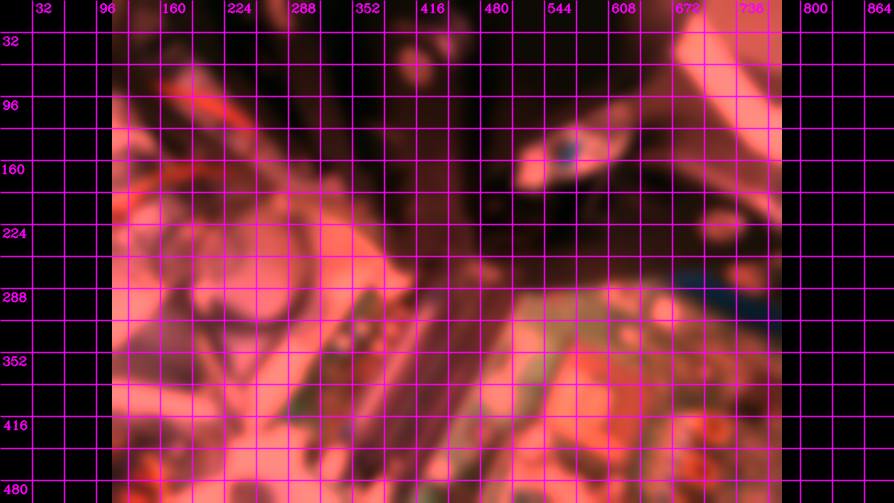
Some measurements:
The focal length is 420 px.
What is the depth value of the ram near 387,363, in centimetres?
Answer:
16.0 cm
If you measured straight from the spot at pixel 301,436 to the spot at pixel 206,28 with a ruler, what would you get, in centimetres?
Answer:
13.0 cm
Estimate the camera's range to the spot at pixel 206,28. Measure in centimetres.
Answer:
7.7 cm
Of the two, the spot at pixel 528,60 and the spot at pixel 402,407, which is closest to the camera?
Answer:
the spot at pixel 528,60
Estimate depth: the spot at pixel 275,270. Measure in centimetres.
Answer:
22.2 cm
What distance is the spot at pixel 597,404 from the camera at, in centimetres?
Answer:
18.2 cm
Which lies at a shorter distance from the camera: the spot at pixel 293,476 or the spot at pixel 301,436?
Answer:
the spot at pixel 301,436
